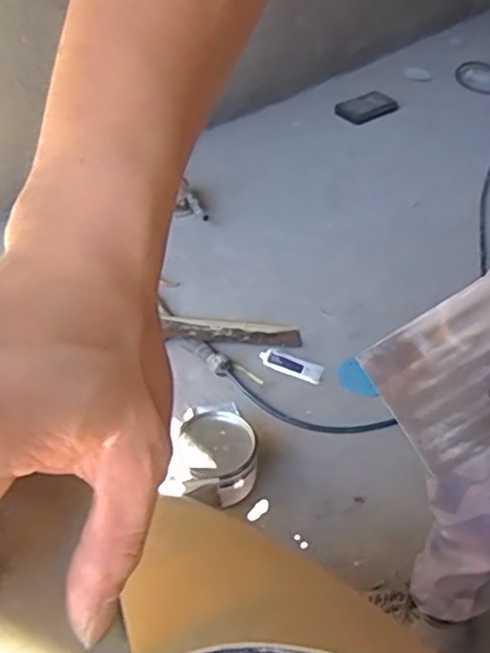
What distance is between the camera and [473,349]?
0.921 feet

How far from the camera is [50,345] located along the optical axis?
0.19 metres

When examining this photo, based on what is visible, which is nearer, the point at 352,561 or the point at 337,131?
the point at 352,561

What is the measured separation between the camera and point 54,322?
194 mm

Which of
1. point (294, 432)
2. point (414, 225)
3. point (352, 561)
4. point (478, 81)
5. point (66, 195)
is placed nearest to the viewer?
point (66, 195)

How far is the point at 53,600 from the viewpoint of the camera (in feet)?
0.68

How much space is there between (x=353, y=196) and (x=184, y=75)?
1.66 metres

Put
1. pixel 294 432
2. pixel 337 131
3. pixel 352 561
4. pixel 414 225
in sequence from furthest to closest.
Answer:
pixel 337 131
pixel 414 225
pixel 294 432
pixel 352 561

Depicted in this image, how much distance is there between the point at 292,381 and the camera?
1323 millimetres

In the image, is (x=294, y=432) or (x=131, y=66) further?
(x=294, y=432)

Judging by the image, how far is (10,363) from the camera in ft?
0.59

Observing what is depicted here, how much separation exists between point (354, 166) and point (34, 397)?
1.89 meters

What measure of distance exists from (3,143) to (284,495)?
1.02 meters

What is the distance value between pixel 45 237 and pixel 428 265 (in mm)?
1504

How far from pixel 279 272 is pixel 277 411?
0.46m

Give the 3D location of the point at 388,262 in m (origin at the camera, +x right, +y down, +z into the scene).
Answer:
(0.380, -0.169, 1.646)

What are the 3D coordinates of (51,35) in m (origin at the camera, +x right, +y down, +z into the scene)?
(-0.411, -0.621, 1.418)

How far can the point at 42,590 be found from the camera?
0.21 metres

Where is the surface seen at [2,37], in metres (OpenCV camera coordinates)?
(-0.501, -0.598, 1.384)

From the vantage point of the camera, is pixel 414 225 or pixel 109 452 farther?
pixel 414 225

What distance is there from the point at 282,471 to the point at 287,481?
0.078 feet

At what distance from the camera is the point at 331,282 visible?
158.7 centimetres

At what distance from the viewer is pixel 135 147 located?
23.5 cm
